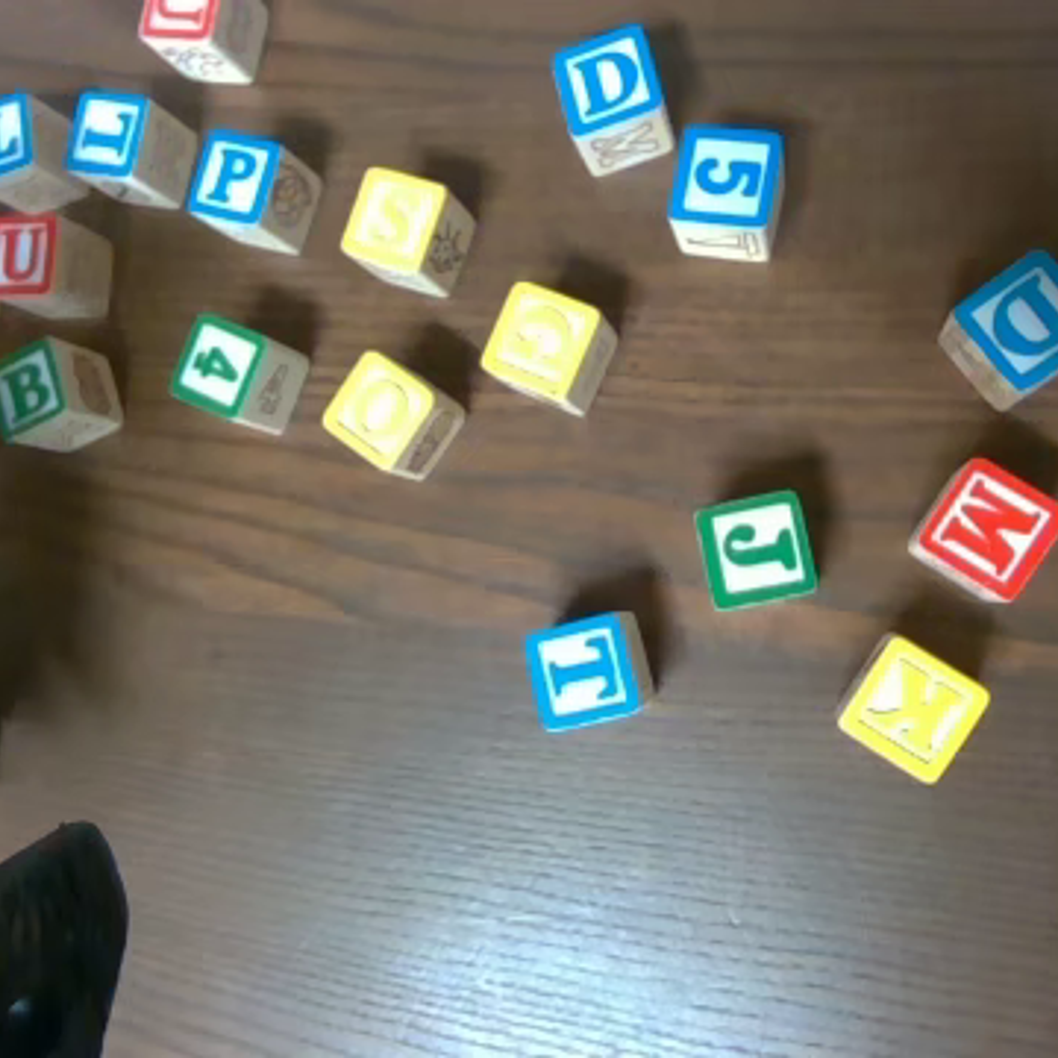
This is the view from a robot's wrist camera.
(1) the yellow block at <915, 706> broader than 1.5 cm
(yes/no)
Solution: Yes
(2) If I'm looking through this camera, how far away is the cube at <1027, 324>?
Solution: 26 cm
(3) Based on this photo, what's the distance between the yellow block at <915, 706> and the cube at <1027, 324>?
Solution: 11 cm
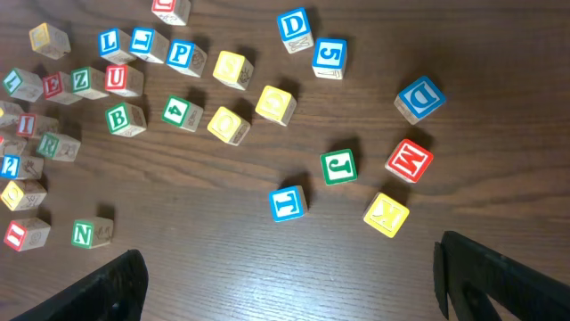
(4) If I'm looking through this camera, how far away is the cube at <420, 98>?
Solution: 26 cm
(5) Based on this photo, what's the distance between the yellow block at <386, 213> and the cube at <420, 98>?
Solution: 11 cm
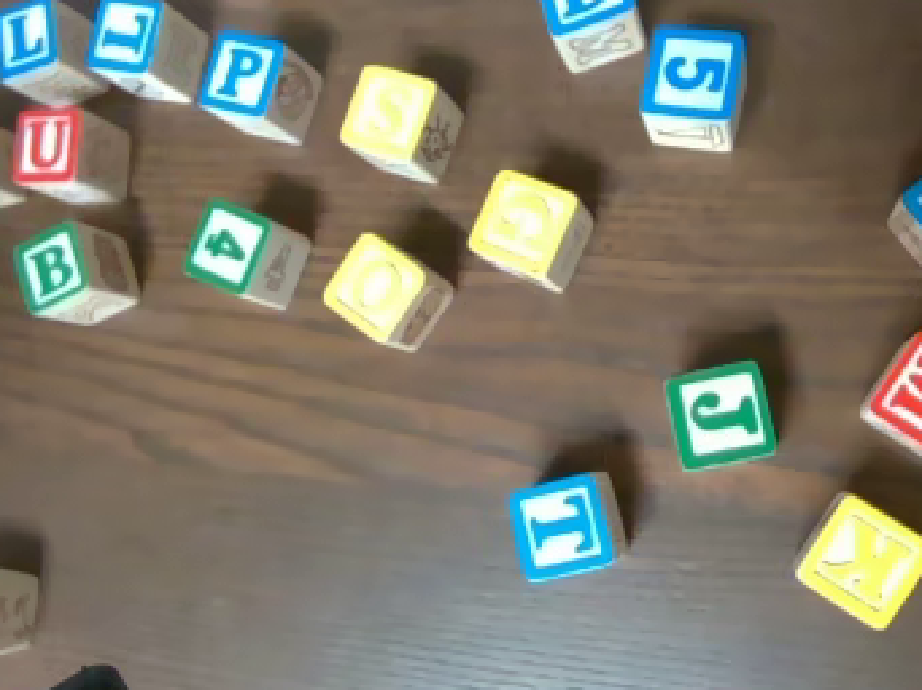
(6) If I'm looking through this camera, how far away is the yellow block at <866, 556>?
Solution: 26 cm
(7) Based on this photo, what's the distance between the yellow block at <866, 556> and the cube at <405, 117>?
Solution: 21 cm
